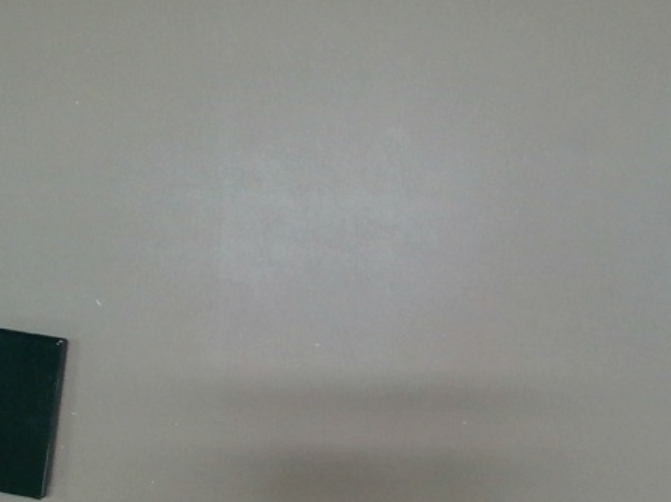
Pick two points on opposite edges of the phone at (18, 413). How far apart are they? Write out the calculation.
Physical size: about 15.4 cm
Endpoints: (8, 491), (29, 333)
Size in the image = sqrt((29 - 8)^2 + (491 - 333)^2) = 159 px
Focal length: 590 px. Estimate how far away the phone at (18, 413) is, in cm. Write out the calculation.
Depth = focal length * physical size / size in the image = 590 * 15.4 / 159 = 57.1 cm
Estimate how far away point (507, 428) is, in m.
0.56
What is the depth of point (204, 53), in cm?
53.2
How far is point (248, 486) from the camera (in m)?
0.57
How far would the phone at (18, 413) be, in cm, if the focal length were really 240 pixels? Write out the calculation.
Depth = focal length * physical size / size in the image = 240 * 15.4 / 159 = 23.2 cm
